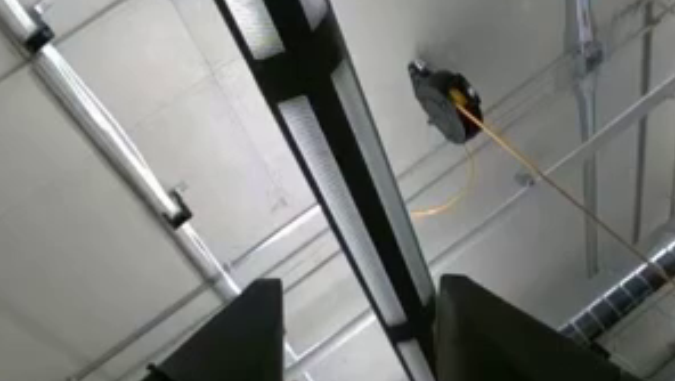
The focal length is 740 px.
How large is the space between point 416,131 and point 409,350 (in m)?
0.92

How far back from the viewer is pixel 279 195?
9.124 ft

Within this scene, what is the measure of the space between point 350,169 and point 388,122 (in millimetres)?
1130

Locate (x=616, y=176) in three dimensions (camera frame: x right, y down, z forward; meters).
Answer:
(1.409, -0.069, 3.858)

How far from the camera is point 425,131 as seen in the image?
117.05 inches

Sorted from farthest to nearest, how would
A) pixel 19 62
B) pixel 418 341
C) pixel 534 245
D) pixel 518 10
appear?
pixel 534 245
pixel 518 10
pixel 418 341
pixel 19 62

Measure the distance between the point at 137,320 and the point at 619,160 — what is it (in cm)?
246.9

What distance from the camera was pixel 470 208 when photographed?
3.40 m

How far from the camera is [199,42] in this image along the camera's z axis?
2.24 metres

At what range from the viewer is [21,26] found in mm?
1901

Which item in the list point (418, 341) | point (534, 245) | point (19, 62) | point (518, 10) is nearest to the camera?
point (19, 62)

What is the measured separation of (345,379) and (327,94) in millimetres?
2463

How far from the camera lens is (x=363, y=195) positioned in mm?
1825

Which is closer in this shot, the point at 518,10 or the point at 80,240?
the point at 80,240

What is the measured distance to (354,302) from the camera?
341.2cm

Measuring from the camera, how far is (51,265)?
241.4 cm

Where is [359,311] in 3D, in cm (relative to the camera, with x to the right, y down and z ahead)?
(9.3, 56.2, 346.4)

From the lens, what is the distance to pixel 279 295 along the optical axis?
0.10 m

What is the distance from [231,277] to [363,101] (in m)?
1.42

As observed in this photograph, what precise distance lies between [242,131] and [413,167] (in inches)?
32.85

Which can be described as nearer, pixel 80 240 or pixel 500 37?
pixel 80 240

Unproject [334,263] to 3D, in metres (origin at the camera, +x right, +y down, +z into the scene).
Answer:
(-0.021, 0.312, 3.171)

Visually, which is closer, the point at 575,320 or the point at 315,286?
the point at 315,286
